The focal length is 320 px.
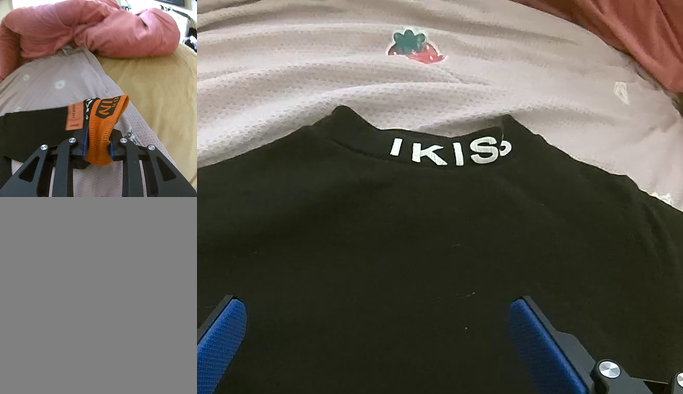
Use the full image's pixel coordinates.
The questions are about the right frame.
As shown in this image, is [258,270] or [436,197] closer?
[258,270]

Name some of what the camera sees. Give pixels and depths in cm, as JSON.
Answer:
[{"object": "pale mauve sheet", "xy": [281, 100], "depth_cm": 21.0}, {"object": "black sweater", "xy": [374, 272], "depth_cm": 15.0}]

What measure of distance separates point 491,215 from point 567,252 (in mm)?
55

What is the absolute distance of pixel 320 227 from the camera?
0.513 feet

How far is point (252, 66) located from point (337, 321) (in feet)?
0.753

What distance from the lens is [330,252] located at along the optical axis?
15.0 cm

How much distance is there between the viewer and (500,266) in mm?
168

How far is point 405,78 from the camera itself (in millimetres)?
256

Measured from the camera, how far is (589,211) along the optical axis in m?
0.216

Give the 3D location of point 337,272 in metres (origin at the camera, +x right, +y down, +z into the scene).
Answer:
(-0.048, 0.036, 0.145)

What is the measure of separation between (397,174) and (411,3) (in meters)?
0.262

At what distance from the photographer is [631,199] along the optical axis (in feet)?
0.758

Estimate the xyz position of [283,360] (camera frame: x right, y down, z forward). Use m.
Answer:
(-0.063, 0.070, 0.111)

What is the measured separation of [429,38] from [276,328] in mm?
307

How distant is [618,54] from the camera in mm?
428

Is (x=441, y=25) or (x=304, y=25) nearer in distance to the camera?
(x=304, y=25)

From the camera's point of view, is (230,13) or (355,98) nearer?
(355,98)

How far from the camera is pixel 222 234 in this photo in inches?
5.35
